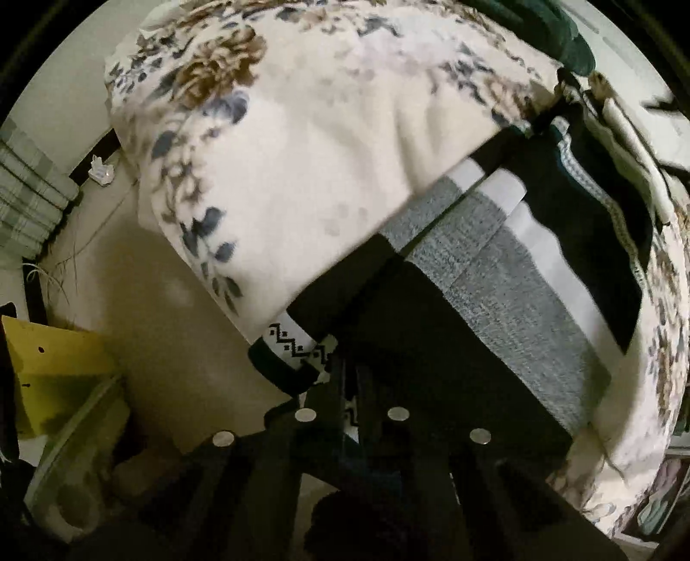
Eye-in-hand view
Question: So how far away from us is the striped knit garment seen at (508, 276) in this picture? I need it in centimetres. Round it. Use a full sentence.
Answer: The camera sees the striped knit garment seen at (508, 276) at a depth of 15 centimetres.

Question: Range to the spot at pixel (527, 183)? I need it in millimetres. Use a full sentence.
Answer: From where the picture was taken, the spot at pixel (527, 183) is about 153 millimetres away.

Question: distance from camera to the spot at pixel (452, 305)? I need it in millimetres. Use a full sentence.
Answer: From the lens, the spot at pixel (452, 305) is about 143 millimetres away.

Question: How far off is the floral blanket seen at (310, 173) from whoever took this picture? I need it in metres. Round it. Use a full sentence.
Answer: In this image, the depth of the floral blanket seen at (310, 173) is roughly 0.16 metres.

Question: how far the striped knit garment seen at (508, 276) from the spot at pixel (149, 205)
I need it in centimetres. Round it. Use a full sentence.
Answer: Taking depth into account, the striped knit garment seen at (508, 276) and the spot at pixel (149, 205) are 29 centimetres apart.

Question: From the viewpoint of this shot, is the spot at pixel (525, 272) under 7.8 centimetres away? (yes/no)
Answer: no

